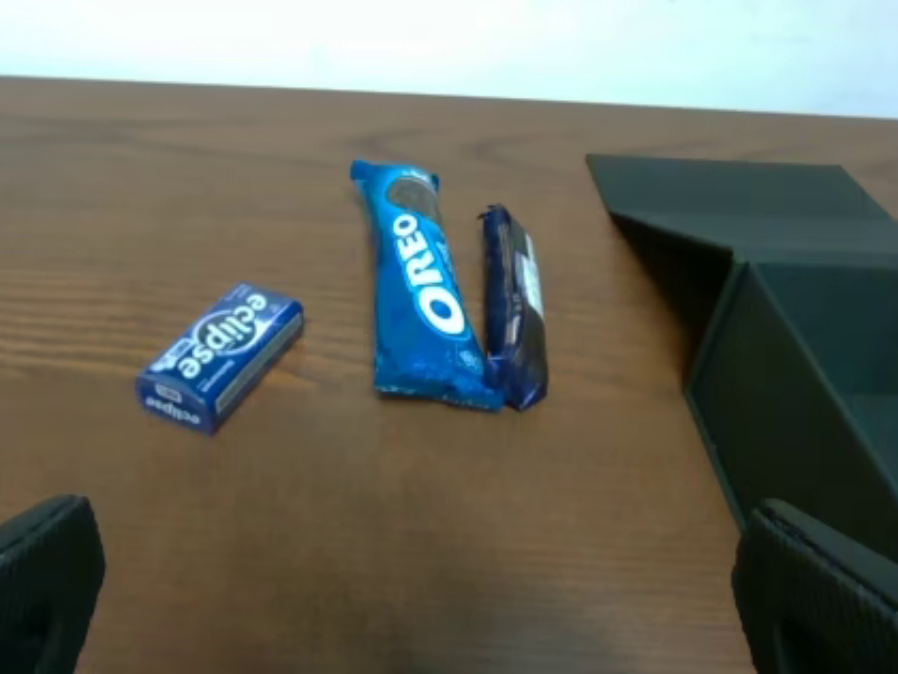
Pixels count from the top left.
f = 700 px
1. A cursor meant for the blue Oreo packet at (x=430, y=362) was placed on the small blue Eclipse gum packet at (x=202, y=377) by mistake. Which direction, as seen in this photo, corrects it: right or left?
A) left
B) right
B
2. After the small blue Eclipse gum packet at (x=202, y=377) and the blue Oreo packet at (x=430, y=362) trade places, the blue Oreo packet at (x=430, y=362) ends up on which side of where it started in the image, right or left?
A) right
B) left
B
